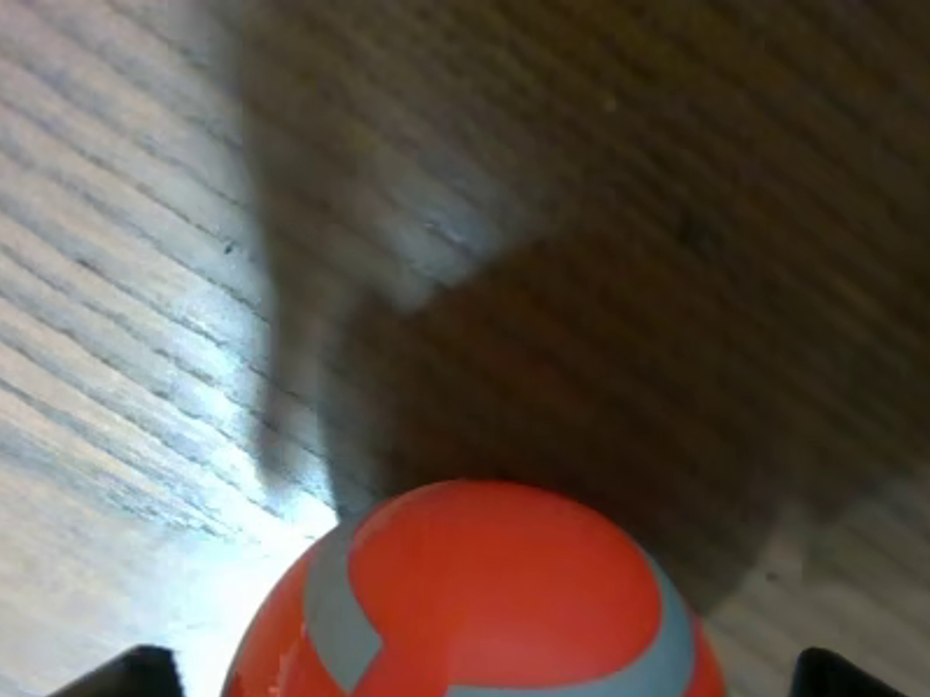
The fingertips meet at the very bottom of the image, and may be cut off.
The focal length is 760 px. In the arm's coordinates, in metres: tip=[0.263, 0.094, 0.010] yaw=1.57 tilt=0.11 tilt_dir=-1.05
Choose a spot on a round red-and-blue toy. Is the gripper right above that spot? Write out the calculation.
Round red-and-blue toy: at (474, 691)
Spot straight below the gripper: (484, 559)
Error right in the picture ≈ 0.003 m
Error up in the picture ≈ 0.022 m (as if seen from straight overhead; perspective puts the point's pixel below the landing spot)
Picture right, in the arm's axes = (cos(yaw), sin(yaw)) = (cos(1.57), sin(1.57)) = (0.001, 1.000)
Picture up, in the arm's axes = (-sin(yaw), cos(yaw)) = (-1.000, 0.001)
Move = error right × picture right + error up × picture up = 0.003 × (0.001, 1.000) + 0.022 × (-1.000, 0.001) = (-0.022, 0.003) m
Goal = tip + move = (0.263, 0.094) + (-0.022, 0.003) = (0.241, 0.097) m
Distance to move = √((-0.022)² + 0.003²) = 0.022 m
Lined up (within 0.02 m)? 0.022 ≥ 0.02, so no
